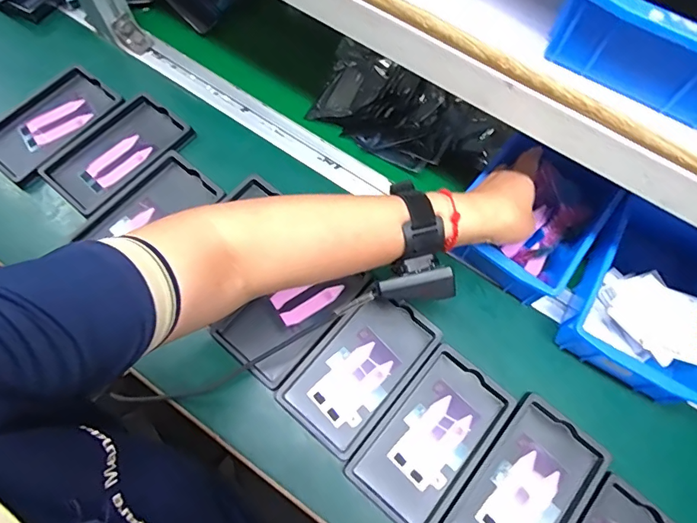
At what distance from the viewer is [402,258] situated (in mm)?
398

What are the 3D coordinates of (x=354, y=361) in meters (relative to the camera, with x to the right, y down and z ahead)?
(0.006, 0.102, 0.466)

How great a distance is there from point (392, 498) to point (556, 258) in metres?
0.31

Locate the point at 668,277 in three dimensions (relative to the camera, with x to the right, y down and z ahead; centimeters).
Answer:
(33.5, 1.7, 47.6)

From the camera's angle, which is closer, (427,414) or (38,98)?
(427,414)

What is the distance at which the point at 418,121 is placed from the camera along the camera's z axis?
0.53 meters

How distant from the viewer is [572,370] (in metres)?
0.48

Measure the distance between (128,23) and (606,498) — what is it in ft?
2.50

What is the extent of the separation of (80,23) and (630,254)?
2.486 ft

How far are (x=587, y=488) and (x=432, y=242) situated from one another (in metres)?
0.28

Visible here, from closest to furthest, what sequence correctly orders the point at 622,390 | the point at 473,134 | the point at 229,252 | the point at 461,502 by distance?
the point at 229,252, the point at 461,502, the point at 622,390, the point at 473,134

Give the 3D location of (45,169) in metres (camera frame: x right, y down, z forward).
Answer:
(-0.348, -0.105, 0.523)

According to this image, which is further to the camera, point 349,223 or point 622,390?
point 622,390

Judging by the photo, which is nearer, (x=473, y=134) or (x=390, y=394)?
(x=390, y=394)

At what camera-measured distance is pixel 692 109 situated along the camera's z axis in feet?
0.96

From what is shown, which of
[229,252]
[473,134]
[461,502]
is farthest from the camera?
[473,134]

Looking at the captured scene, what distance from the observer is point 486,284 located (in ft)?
1.62

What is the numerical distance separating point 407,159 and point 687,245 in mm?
306

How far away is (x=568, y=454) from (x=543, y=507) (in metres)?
0.06

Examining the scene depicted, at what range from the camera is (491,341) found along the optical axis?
48.0cm

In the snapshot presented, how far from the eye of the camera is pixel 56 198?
0.52 metres

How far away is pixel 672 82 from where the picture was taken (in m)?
0.29

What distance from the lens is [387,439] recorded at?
0.44m
